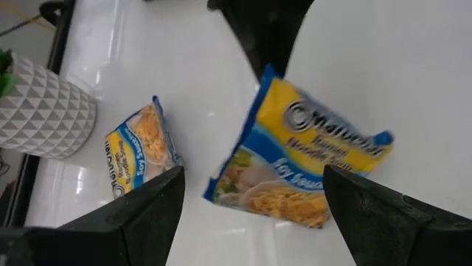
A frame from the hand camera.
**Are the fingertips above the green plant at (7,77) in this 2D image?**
no

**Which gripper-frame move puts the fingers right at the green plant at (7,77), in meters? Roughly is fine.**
left 0.29 m, up 0.02 m, forward 0.20 m

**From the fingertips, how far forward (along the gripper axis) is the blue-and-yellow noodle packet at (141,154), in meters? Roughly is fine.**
~0.18 m

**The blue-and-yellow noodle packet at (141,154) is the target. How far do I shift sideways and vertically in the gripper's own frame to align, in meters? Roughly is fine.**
left 0.13 m, down 0.07 m

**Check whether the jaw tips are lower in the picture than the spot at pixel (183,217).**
no

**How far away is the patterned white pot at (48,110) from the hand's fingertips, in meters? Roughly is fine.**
~0.36 m

